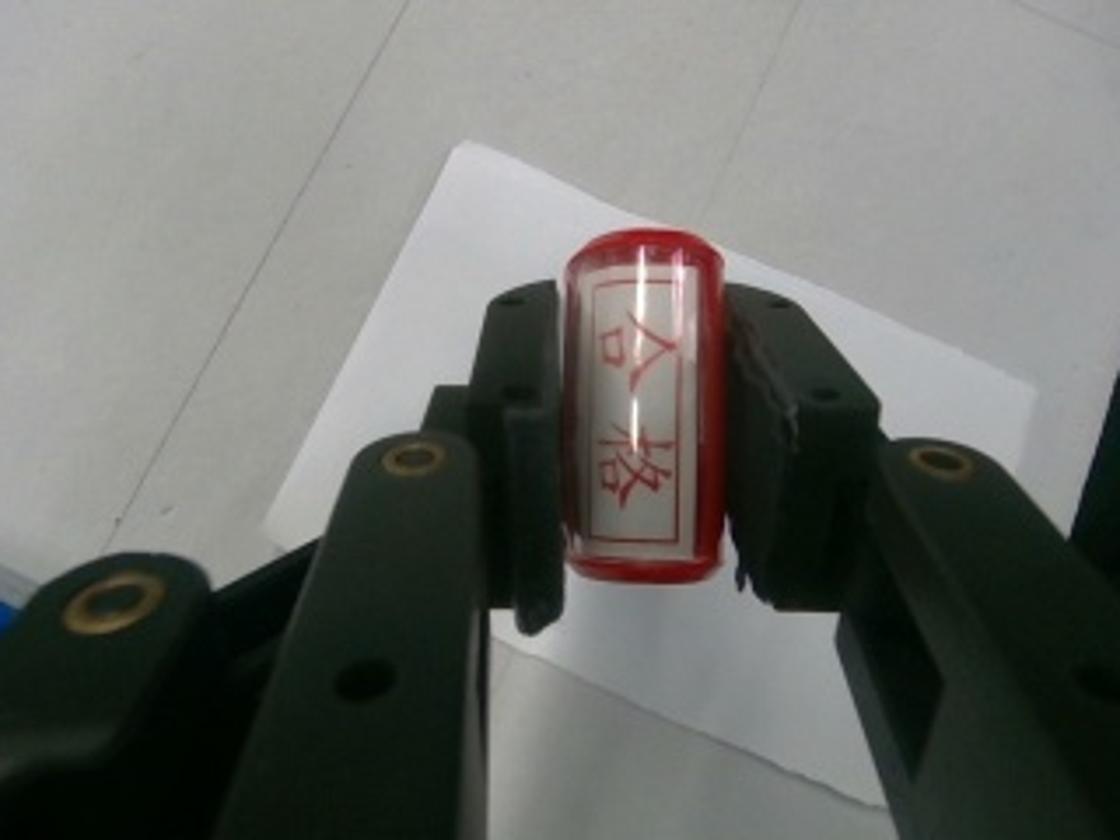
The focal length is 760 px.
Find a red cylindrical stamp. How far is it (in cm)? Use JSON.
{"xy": [642, 278], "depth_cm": 10.2}
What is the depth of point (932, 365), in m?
0.182
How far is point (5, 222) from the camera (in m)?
0.179
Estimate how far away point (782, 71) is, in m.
0.195
